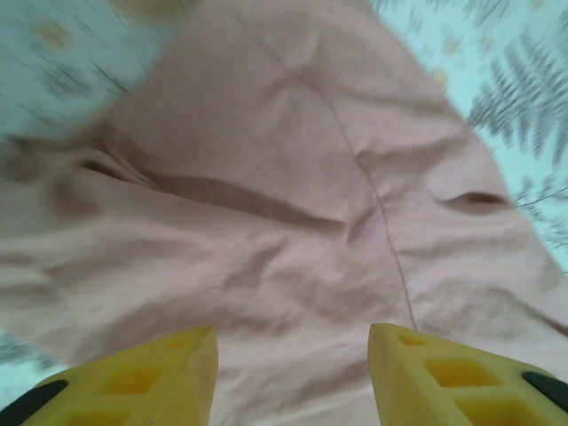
Please estimate how far point (109, 198) lies from point (280, 362). Give it in cm.
11.3 cm
Please estimate how far point (180, 31) lies from point (242, 276). Give it in cm.
13.2 cm
Please estimate how far point (319, 351) lies from point (223, 290). Give it in cm.
5.9 cm
Along the viewing direction, how far away is point (319, 351) in cm?
17.8 cm
